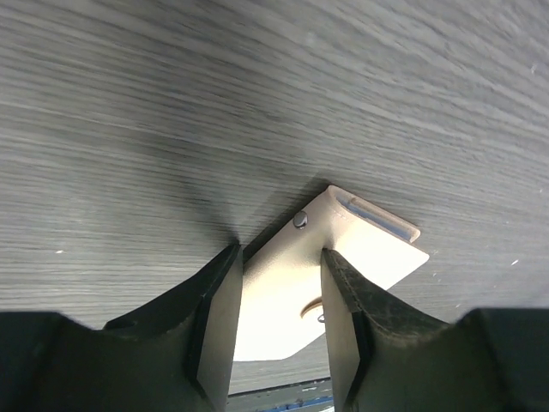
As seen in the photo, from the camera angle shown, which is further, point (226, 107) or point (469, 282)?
point (469, 282)

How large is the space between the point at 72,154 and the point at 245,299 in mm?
95

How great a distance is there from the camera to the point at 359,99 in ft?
0.367

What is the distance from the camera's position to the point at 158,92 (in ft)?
0.301

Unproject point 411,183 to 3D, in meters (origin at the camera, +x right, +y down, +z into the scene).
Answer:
(0.057, -0.009, 0.152)

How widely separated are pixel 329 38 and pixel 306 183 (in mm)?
52

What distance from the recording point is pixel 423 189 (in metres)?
0.158

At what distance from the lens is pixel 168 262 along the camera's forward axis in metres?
0.144

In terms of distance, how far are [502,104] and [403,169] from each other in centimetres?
4.2

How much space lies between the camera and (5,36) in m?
0.074

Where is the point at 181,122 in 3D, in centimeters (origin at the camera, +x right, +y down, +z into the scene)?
(-2.5, -2.2, 10.0)

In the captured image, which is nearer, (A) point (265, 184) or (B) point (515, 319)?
(B) point (515, 319)

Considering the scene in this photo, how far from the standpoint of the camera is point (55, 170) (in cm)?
10.0

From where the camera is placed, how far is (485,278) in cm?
27.1

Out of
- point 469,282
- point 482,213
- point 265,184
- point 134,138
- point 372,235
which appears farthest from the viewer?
point 469,282

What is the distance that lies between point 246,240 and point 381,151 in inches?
2.43

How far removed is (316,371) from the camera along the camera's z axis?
0.324m

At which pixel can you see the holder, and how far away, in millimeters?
(292,275), 159 millimeters
